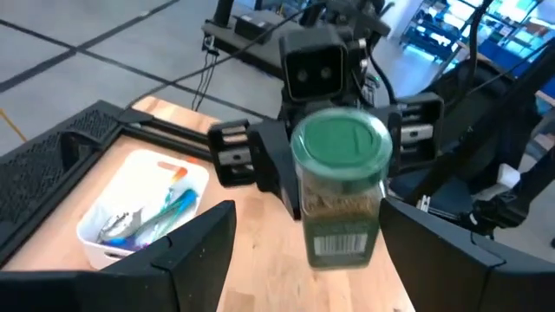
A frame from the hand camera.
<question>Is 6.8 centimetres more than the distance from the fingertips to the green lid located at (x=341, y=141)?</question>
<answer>yes</answer>
